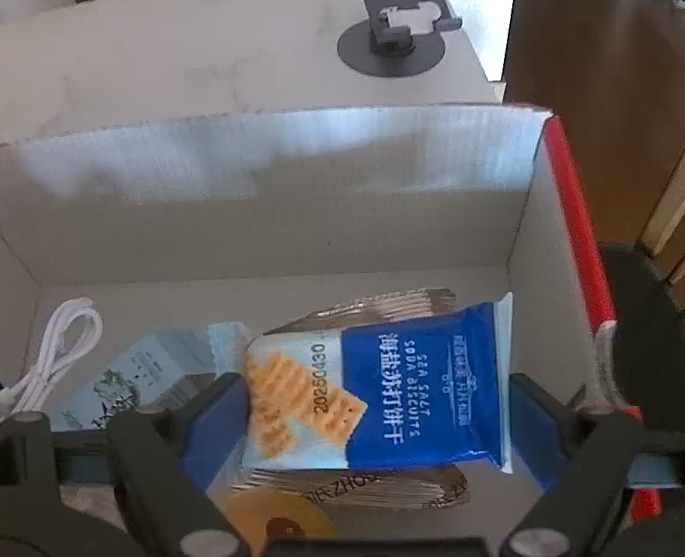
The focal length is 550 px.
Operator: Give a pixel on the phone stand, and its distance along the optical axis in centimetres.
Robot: 397,2, 34.7 cm
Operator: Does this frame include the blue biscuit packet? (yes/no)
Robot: yes
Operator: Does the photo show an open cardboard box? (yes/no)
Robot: yes
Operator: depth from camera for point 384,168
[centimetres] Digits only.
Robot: 23.2
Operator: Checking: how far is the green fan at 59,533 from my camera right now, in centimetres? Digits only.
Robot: not found
